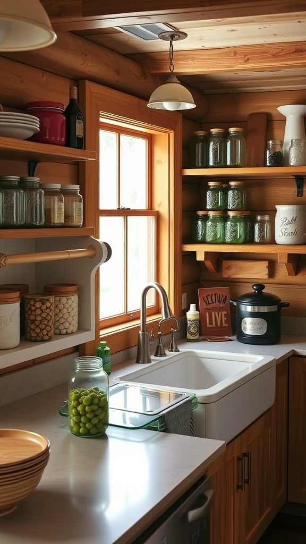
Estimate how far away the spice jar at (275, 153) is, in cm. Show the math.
Edges: (274, 140), (274, 167)
Real span ≈ 15.2 cm
Span in pixels = 167 − 140 = 27 px
Focal length ≈ 640 px
Depth = focal length × real span ÷ span in pixels = 640 × 15.2 ÷ 27 = 360.3 cm
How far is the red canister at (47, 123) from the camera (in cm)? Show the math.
Edges: (46, 101), (46, 143)
Real span ≈ 14.1 cm
Span in pixels = 143 − 101 = 42 px
Depth = focal length × real span ÷ span in pixels = 640 × 14.1 ÷ 42 = 214.9 cm
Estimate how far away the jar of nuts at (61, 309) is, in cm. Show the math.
Edges: (60, 283), (64, 334)
Real span ≈ 18.0 cm
Span in pixels = √((64 − 60)² + (334 − 283)²) = 51 px
Depth = focal length × real span ÷ span in pixels = 640 × 18.0 ÷ 51 = 225.9 cm
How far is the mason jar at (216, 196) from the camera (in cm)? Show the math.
Edges: (215, 181), (215, 210)
Real span ≈ 17.2 cm
Span in pixels = 210 − 181 = 29 px
Depth = focal length × real span ÷ span in pixels = 640 × 17.2 ÷ 29 = 379.6 cm
